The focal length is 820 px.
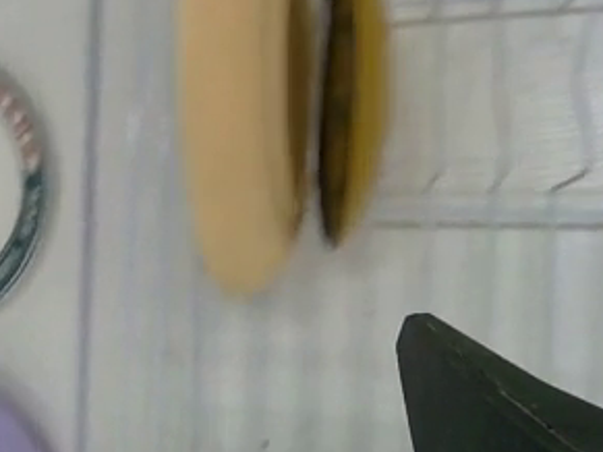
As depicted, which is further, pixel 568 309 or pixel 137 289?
pixel 137 289

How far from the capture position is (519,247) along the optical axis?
1.418 feet

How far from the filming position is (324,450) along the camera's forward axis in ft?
1.496

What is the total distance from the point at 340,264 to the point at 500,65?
13.4 cm

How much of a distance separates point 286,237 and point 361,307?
128 millimetres

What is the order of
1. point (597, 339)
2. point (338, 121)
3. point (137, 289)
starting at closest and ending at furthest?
point (338, 121) < point (597, 339) < point (137, 289)

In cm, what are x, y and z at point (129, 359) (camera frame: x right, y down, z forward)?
(-10.6, 8.2, 49.4)

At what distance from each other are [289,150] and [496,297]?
0.531 ft

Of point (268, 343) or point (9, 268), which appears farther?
point (9, 268)

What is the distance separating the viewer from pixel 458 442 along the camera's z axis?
11.8cm

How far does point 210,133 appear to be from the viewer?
0.916 ft

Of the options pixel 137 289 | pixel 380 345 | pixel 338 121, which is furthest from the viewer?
pixel 137 289

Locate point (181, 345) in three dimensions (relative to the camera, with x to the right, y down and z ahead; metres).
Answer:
(-0.072, 0.071, 0.484)

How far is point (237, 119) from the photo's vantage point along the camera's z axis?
0.934 ft

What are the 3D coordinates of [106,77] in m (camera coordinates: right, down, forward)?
(-0.123, -0.094, 0.507)

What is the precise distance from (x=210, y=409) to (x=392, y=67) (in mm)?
220

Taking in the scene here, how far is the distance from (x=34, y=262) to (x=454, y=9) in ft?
0.977

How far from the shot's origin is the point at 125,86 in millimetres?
503

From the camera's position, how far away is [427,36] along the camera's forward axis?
0.450 metres

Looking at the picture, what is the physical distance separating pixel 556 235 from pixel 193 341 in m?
0.208

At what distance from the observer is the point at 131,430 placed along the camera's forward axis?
49.1 centimetres

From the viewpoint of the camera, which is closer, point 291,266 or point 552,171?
point 552,171

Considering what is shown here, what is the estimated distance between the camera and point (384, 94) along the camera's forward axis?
0.376 meters
